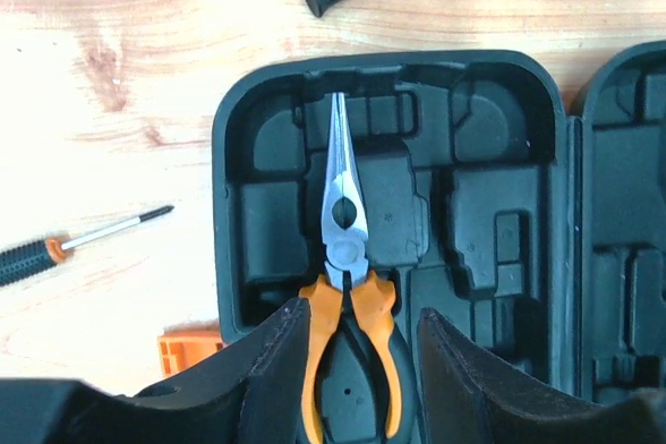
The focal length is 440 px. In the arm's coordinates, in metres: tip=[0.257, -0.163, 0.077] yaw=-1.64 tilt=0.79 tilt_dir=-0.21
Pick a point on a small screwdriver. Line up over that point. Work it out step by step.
Small screwdriver: at (26, 261)
Going straight down, the gripper lands at: (353, 298)
Offset right in the picture ≈ -0.134 m
Offset up in the picture ≈ 0.012 m
Picture right, in the arm's axes = (cos(yaw), sin(yaw)) = (cos(-1.64), sin(-1.64)) = (-0.069, -0.998)
Picture up, in the arm's axes = (-sin(yaw), cos(yaw)) = (0.998, -0.069)
Move = offset right · picture right + offset up · picture up = -0.134 · (-0.069, -0.998) + 0.012 · (0.998, -0.069) = (0.021, 0.133) m
Target = tip + move = (0.257, -0.163) + (0.021, 0.133) = (0.278, -0.030) m
Length of the move = √(0.021² + 0.133²) = 0.135 m
Lined up before the move (within 0.02 m)? 0.135 ≥ 0.02, so no
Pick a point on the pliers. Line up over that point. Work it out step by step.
Pliers: at (343, 222)
Going straight down, the gripper lands at: (353, 298)
Offset right in the picture ≈ -0.005 m
Offset up in the picture ≈ 0.031 m
Picture right, in the arm's axes = (cos(yaw), sin(yaw)) = (cos(-1.64), sin(-1.64)) = (-0.069, -0.998)
Picture up, in the arm's axes = (-sin(yaw), cos(yaw)) = (0.998, -0.069)
Move = offset right · picture right + offset up · picture up = -0.005 · (-0.069, -0.998) + 0.031 · (0.998, -0.069) = (0.031, 0.003) m
Target = tip + move = (0.257, -0.163) + (0.031, 0.003) = (0.288, -0.160) m
Length of the move = √(0.031² + 0.003²) = 0.031 m
Lined up before the move (within 0.02 m)? 0.031 ≥ 0.02, so no
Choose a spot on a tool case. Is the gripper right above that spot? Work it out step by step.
Tool case: at (555, 230)
Going straight down, the gripper lands at: (353, 298)
Offset right in the picture ≈ 0.088 m
Offset up in the picture ≈ 0.029 m
Picture right, in the arm's axes = (cos(yaw), sin(yaw)) = (cos(-1.64), sin(-1.64)) = (-0.069, -0.998)
Picture up, in the arm's axes = (-sin(yaw), cos(yaw)) = (0.998, -0.069)
Move = offset right · picture right + offset up · picture up = 0.088 · (-0.069, -0.998) + 0.029 · (0.998, -0.069) = (0.023, -0.090) m
Target = tip + move = (0.257, -0.163) + (0.023, -0.090) = (0.280, -0.253) m
Length of the move = √(0.023² + (-0.090)²) = 0.093 m
Lined up (within 0.02 m)? 0.093 ≥ 0.02, so no
